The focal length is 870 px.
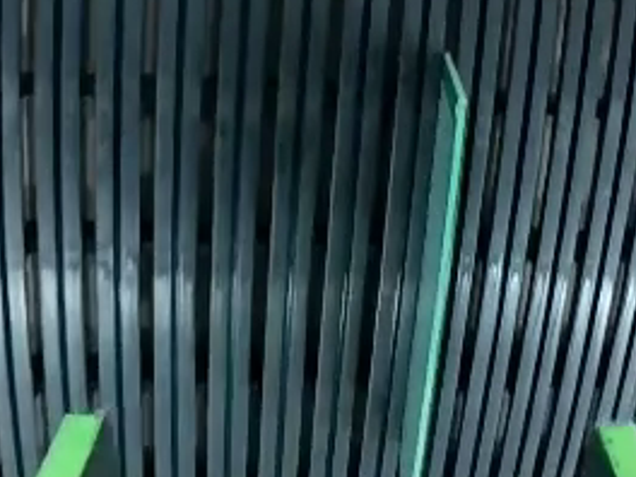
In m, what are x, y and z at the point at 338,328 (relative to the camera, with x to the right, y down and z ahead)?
(0.006, 0.026, 0.250)

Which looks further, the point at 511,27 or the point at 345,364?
the point at 345,364

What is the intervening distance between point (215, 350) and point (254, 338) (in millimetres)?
12

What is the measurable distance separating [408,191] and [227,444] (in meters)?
0.094

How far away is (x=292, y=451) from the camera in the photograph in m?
0.260

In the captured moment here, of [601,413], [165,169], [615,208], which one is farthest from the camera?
[601,413]

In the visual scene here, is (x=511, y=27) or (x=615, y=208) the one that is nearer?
(x=511, y=27)

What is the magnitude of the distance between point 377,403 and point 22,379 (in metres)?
0.106

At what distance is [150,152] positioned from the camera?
22.6 centimetres

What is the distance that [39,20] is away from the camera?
0.206 m

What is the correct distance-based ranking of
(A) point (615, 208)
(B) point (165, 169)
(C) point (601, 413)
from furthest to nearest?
(C) point (601, 413)
(A) point (615, 208)
(B) point (165, 169)

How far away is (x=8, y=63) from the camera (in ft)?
0.685

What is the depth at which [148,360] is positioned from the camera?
0.812ft

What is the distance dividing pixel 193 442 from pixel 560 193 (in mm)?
131

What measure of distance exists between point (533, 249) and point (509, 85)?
2.01 inches

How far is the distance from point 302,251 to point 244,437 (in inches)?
2.42

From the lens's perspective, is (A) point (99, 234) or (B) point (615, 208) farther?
(B) point (615, 208)

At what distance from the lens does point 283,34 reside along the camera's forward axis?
0.715 ft

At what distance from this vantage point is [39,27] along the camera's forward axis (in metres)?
0.207

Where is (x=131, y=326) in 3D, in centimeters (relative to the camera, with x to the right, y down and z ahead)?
(-5.2, 2.5, 23.8)

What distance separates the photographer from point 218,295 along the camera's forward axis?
23.9 cm

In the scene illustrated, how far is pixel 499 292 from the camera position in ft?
0.833

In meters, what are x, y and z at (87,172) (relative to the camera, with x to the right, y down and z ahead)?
(-0.061, -0.017, 0.224)
